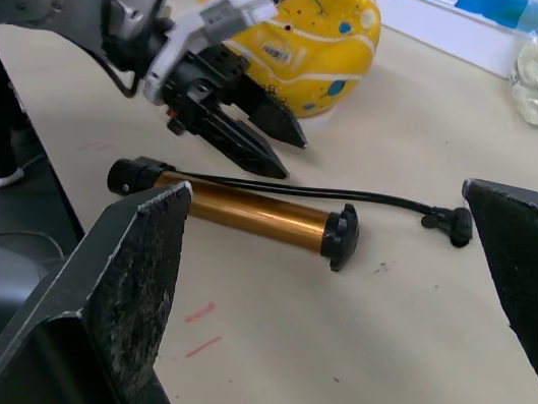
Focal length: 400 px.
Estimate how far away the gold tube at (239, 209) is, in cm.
28.9
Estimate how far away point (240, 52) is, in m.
0.36
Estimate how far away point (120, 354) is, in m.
0.06
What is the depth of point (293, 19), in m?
0.38
